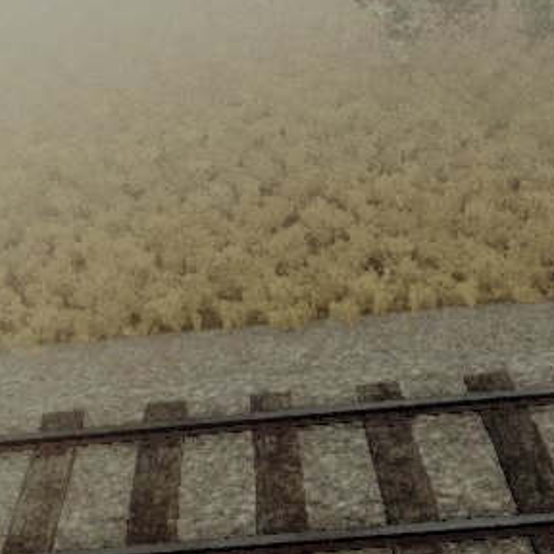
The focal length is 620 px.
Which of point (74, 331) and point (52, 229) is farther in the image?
point (52, 229)

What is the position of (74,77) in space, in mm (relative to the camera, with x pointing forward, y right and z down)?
(19196, -6663, -6552)

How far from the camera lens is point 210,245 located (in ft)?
38.7

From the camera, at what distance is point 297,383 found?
27.8 feet

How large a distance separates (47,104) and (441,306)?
13.3m

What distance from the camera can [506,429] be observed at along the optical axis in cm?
766

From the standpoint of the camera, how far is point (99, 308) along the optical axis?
10.0 m

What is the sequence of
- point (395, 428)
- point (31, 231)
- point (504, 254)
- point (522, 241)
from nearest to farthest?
point (395, 428), point (522, 241), point (504, 254), point (31, 231)

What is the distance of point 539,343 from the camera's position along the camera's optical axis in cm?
891

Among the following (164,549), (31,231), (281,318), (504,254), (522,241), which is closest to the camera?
(164,549)

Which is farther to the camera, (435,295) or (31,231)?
(31,231)

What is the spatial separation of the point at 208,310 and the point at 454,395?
177 inches

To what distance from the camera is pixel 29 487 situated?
295 inches

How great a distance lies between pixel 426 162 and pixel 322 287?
509 cm

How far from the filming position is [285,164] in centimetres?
1388

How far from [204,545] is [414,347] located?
4001 millimetres

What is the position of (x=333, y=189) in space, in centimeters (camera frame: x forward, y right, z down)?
(1315, 119, -193)

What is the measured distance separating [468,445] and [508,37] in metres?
15.1

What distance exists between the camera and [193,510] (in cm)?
721

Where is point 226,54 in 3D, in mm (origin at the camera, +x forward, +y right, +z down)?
(19478, -1700, -7348)

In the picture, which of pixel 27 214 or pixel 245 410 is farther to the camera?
pixel 27 214

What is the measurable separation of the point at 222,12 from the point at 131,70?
5640mm

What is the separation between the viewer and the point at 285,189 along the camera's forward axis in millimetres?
13203
